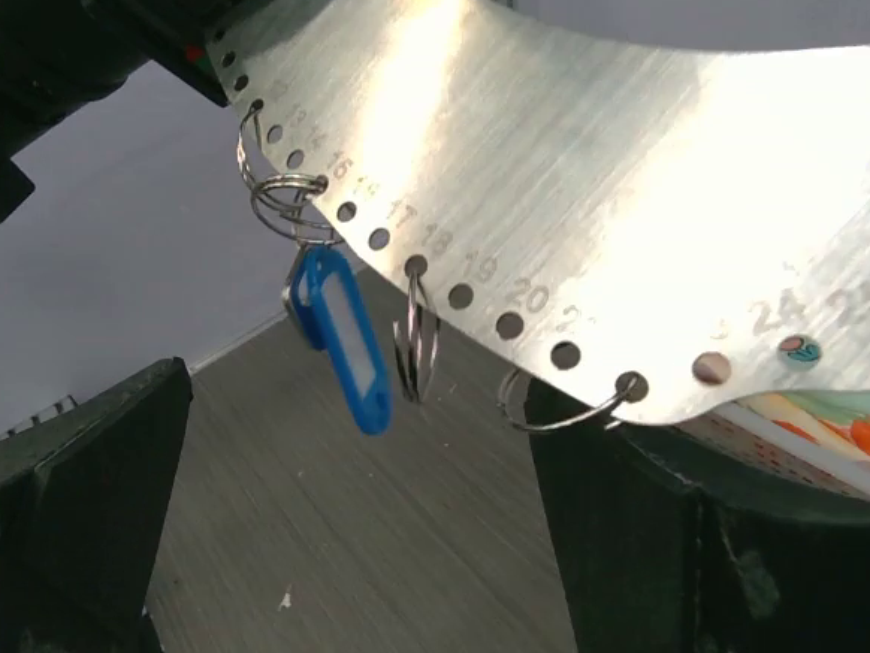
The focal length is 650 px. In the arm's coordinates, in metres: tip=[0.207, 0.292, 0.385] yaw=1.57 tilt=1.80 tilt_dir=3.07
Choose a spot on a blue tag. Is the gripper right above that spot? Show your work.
Blue tag: at (337, 305)
Where the gripper would land: (354, 380)
Error right in the picture: about 0.003 m
Error up in the picture: about -0.004 m
Picture right, in the arm's axes = (cos(yaw), sin(yaw)) = (cos(1.57), sin(1.57)) = (0.001, 1.000)
Picture up, in the arm's axes = (-sin(yaw), cos(yaw)) = (-1.000, 0.001)
Move = error right * picture right + error up * picture up = 0.003 * (0.001, 1.000) + (-0.004) * (-1.000, 0.001) = (0.004, 0.003) m
New position = tip + move = (0.207, 0.292) + (0.004, 0.003) = (0.211, 0.295) m
Length of the move = sqrt(0.004^2 + 0.003^2) = 0.005 m
Lined up (within 0.02 m)? 0.005 < 0.02, so yes
